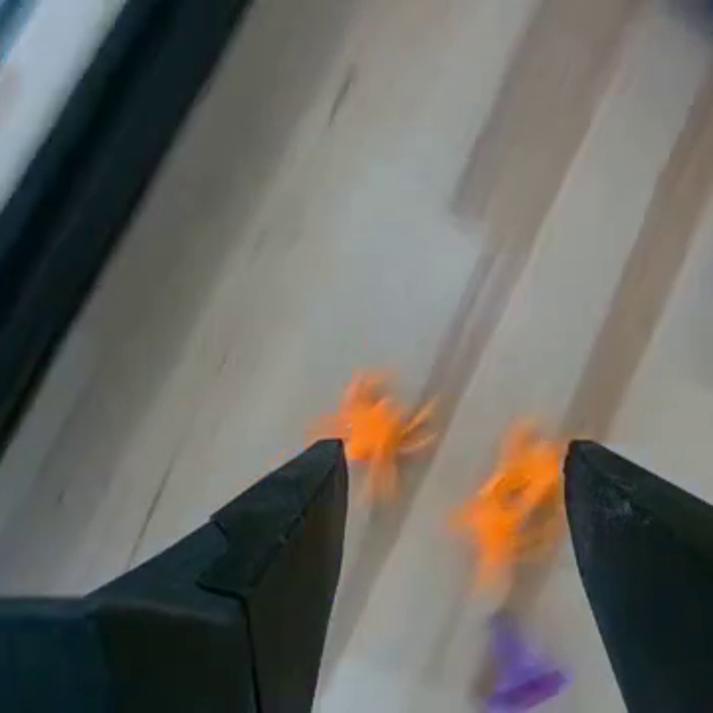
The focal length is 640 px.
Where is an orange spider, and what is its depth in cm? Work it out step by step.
Pixel: (508, 517)
Opposite edges: (475, 580), (558, 443)
Size in the image = √((558 − 475)² + (580 − 443)²) = 160 px
Physical size ≈ 4.4 cm
Depth = focal length × physical size ÷ size in the image = 640 × 4.4 ÷ 160 = 17.6 cm
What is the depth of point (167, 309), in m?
0.158
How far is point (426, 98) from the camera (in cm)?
17.3
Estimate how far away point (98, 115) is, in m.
0.148
